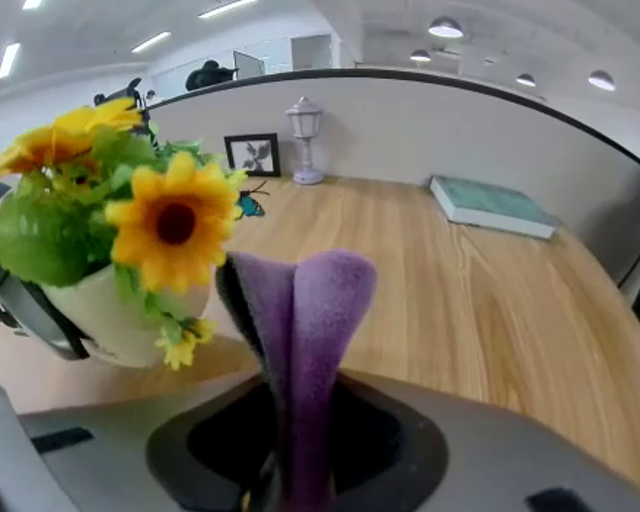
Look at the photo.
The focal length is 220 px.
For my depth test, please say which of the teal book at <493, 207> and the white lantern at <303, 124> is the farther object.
the white lantern

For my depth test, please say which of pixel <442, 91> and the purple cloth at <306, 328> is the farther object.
pixel <442, 91>

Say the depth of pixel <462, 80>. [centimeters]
35.0 cm

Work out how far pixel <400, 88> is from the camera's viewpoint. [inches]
15.3 in

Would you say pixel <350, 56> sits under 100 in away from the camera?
no

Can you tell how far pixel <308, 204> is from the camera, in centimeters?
41.6 cm

